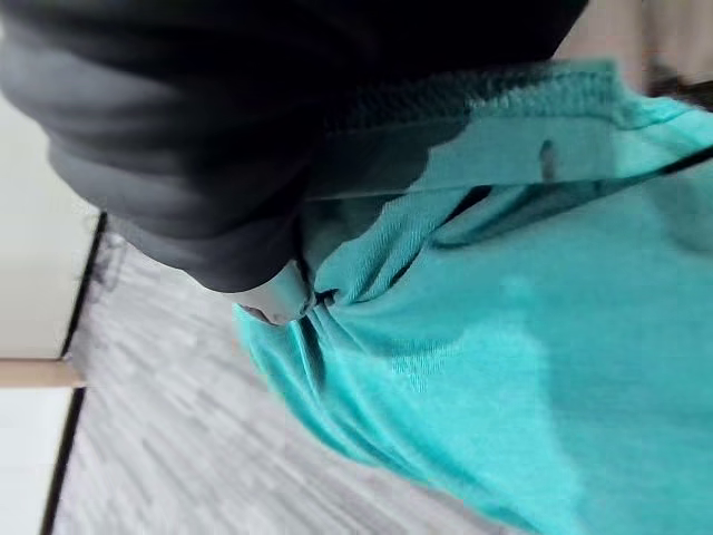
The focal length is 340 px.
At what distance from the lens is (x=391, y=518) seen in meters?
0.749

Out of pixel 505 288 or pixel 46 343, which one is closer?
pixel 505 288

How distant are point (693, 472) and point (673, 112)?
0.069 m

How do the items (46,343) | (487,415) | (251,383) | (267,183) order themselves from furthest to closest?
(46,343), (251,383), (487,415), (267,183)

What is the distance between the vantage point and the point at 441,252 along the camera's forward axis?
3.09 inches

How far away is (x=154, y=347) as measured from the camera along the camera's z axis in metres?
1.322

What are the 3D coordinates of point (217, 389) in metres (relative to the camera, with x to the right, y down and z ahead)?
(-0.409, 0.342, 1.056)

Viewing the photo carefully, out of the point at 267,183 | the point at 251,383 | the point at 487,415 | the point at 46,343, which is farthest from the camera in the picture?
the point at 46,343

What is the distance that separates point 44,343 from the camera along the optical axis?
1.937 metres

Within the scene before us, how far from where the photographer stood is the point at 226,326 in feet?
3.587

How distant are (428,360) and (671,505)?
5.6 cm

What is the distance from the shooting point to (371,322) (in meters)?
0.094

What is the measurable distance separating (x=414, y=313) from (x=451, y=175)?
0.036 m

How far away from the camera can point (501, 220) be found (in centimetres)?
7.6

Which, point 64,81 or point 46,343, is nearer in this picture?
point 64,81

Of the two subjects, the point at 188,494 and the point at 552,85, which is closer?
the point at 552,85

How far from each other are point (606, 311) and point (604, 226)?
0.057ft

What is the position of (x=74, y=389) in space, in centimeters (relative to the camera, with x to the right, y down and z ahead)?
(-138.8, 55.2, 169.6)

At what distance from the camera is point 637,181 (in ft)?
0.225

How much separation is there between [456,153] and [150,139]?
67mm

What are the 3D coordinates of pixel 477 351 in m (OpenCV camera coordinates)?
(0.032, 0.018, 0.084)

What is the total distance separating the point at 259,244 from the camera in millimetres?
72

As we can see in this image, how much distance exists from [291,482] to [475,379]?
95.8 centimetres
